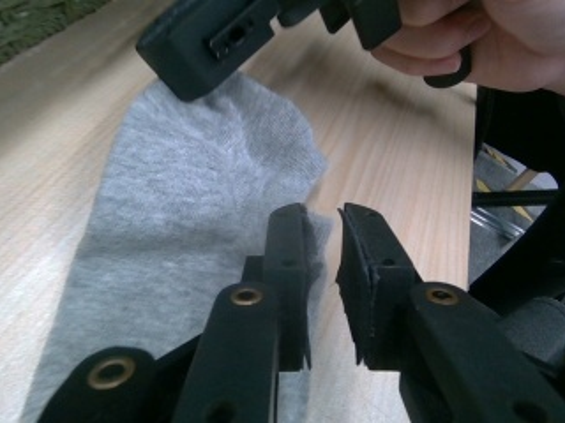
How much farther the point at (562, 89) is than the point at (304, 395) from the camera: 77 mm.
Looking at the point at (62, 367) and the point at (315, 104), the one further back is the point at (315, 104).
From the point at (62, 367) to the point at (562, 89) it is 228 mm.
